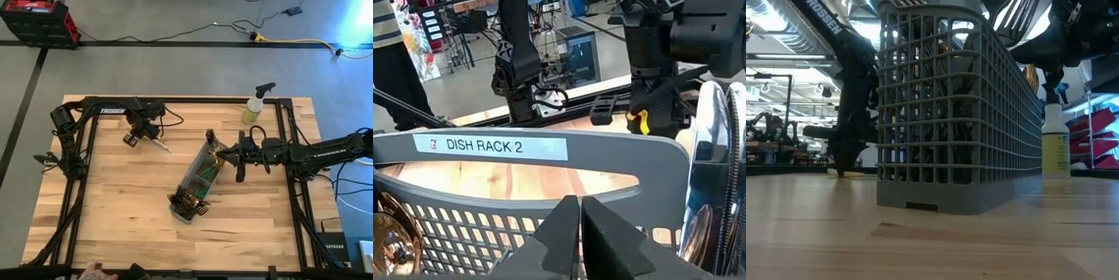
Quick one: lateral offset from the jaws to the gold spoon seen at (386, 241)? Answer in a sentence.
Answer:
To line the gripper up with the gold spoon seen at (386, 241), it needs to move 125 mm to the left.
wrist camera vertical offset from the gripper axis to the gold spoon seen at (386, 241)
Answer in a sentence.
Answer:
To bring the jaws onto the gold spoon seen at (386, 241) vertically in the wrist view, the gripper should travel 77 mm down.
In gripper-forward terms, how far away is the gold spoon seen at (386, 241) from the tips? Answer in a sentence.
Answer:
Along where the gripper points, the separation between its tips and the gold spoon seen at (386, 241) is 89 mm.
